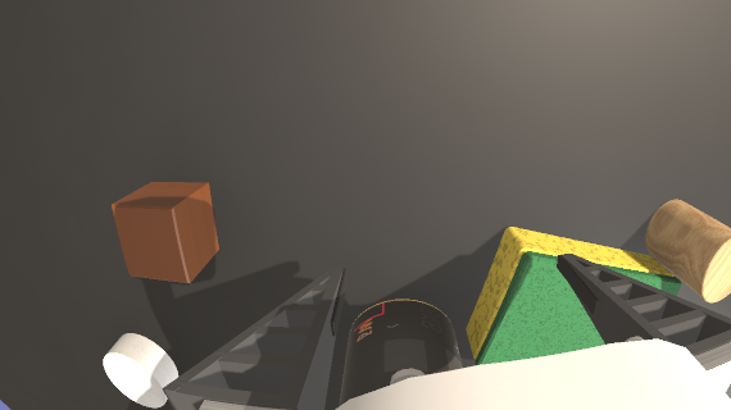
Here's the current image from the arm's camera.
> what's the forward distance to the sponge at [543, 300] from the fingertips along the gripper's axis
15 mm
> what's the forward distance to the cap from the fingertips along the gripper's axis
24 mm
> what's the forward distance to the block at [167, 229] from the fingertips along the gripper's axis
10 mm
